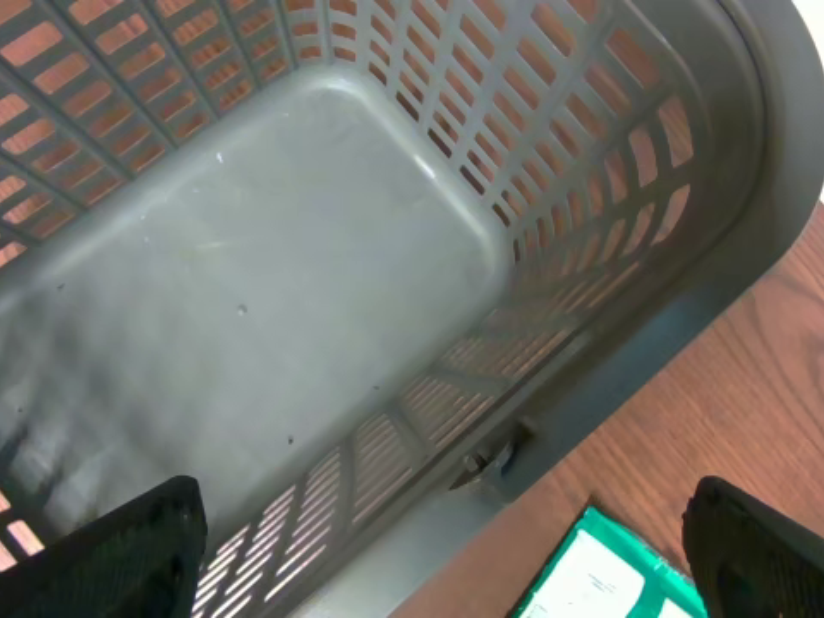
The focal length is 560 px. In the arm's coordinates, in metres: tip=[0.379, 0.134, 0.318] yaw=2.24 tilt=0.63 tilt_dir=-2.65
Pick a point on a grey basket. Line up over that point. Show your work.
Grey basket: at (236, 309)
Going straight down, the gripper lands at: (384, 426)
Gap right in the image ≈ -0.110 m
Gap up in the image ≈ 0.082 m
Image right, in the arm's axes = (cos(yaw), sin(yaw)) = (cos(2.24), sin(2.24)) = (-0.620, 0.784)
Image up, in the arm's axes = (-sin(yaw), cos(yaw)) = (-0.784, -0.620)
Move = gap right × image right + gap up × image up = -0.110 × (-0.620, 0.784) + 0.082 × (-0.784, -0.620) = (0.004, -0.137) m
Target = tip + move = (0.379, 0.134) + (0.004, -0.137) = (0.383, -0.003) m
Distance to move = √(0.004² + (-0.137)²) = 0.137 m
Lined up before moving (within 0.02 m)? 0.137 ≥ 0.02, so no
